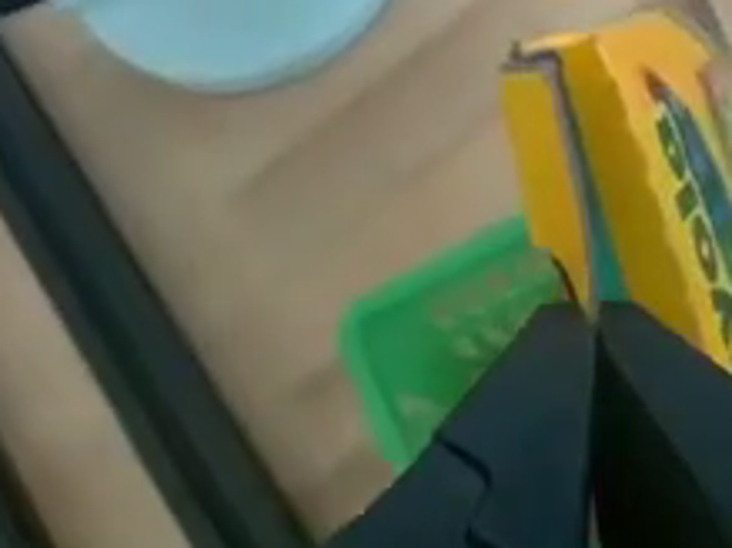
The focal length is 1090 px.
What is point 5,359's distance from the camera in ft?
1.01

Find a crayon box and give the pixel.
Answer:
(690, 222)

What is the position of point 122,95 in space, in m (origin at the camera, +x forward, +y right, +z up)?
(0.316, -0.069, 0.052)

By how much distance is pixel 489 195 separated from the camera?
0.28 m

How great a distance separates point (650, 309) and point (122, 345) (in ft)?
0.65

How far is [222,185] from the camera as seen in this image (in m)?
0.30

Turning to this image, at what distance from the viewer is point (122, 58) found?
31.8 centimetres

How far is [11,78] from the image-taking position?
0.31 meters

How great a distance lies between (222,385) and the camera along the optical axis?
29.0cm

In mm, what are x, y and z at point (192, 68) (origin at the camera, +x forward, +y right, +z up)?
(302, -47, 57)

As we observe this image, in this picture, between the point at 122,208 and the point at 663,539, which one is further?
the point at 122,208

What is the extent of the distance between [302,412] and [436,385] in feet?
0.16

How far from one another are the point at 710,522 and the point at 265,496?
21.3cm

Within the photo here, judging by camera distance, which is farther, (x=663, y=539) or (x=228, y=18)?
(x=228, y=18)

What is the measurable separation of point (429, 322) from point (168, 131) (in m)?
0.11

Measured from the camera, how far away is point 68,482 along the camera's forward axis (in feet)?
0.97

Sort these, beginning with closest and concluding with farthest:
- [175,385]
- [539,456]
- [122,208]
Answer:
1. [539,456]
2. [175,385]
3. [122,208]

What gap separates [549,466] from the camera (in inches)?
2.81
